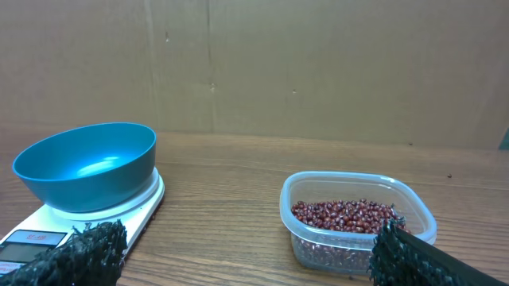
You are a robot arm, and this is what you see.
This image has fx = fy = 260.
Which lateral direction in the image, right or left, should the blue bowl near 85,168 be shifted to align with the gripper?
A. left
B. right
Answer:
B
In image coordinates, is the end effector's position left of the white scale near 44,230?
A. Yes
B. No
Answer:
B
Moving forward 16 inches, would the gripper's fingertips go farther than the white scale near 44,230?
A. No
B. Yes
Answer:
B
